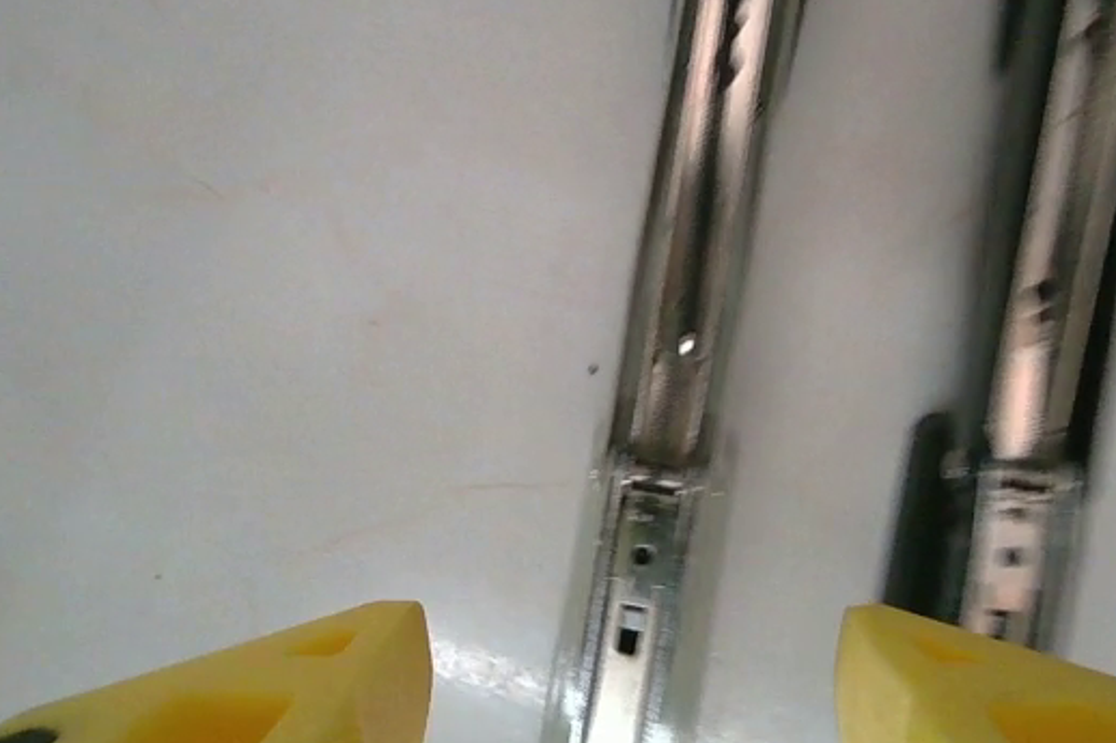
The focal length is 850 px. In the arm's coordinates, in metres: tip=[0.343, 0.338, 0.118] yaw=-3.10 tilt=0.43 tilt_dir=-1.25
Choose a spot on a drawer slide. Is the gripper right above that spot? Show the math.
Drawer slide: at (703, 255)
Spot straight below the gripper: (680, 490)
Offset right in the picture ≈ 0.004 m
Offset up in the picture ≈ 0.047 m
Picture right, in the arm's axes = (cos(yaw), sin(yaw)) = (cos(-3.10), sin(-3.10)) = (-0.999, -0.042)
Picture up, in the arm's axes = (-sin(yaw), cos(yaw)) = (0.042, -0.999)
Move = offset right × picture right + offset up × picture up = 0.004 × (-0.999, -0.042) + 0.047 × (0.042, -0.999) = (-0.002, -0.047) m
Target = tip + move = (0.343, 0.338) + (-0.002, -0.047) = (0.341, 0.291) m
Distance to move = √((-0.002)² + (-0.047)²) = 0.047 m
Lined up (within 0.02 m)? 0.047 ≥ 0.02, so no
